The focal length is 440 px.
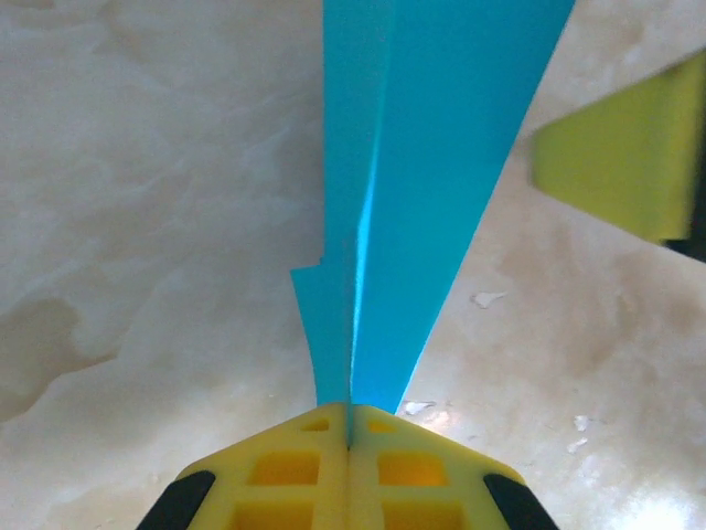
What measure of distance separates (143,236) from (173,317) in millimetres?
27

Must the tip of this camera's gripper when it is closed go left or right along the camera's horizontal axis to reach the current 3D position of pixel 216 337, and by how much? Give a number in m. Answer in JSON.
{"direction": "left", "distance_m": 0.043}

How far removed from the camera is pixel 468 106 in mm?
121

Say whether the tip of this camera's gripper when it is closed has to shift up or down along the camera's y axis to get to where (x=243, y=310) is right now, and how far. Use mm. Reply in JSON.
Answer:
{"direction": "up", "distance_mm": 20}

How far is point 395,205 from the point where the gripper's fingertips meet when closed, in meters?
0.065

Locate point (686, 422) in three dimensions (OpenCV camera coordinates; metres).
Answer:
(0.167, 0.075, 0.210)

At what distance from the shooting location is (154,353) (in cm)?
13.6

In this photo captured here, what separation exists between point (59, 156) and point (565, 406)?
0.213m

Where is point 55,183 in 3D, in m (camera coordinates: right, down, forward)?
(-0.088, -0.026, 0.131)

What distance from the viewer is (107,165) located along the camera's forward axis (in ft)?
0.446

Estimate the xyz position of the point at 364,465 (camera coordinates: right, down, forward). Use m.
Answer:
(0.003, 0.030, 0.066)

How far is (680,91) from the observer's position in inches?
2.85

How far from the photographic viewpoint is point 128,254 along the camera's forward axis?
0.136 m

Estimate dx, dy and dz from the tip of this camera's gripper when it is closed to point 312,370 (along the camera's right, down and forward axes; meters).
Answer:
(-0.012, 0.001, 0.058)

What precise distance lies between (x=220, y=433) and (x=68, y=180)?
92 mm

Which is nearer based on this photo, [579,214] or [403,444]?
[403,444]

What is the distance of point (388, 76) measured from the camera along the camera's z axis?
0.126 meters

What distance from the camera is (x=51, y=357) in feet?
0.417

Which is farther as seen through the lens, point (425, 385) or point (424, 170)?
point (425, 385)

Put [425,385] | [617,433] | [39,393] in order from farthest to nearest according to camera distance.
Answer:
[617,433]
[425,385]
[39,393]

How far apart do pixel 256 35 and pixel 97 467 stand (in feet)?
0.497

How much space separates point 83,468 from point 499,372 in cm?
15.0

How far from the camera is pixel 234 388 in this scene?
0.143 m

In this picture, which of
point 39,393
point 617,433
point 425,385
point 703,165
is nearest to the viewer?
point 703,165

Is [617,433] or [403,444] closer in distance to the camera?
[403,444]

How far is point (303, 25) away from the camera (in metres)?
0.161

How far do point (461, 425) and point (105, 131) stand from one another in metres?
0.164
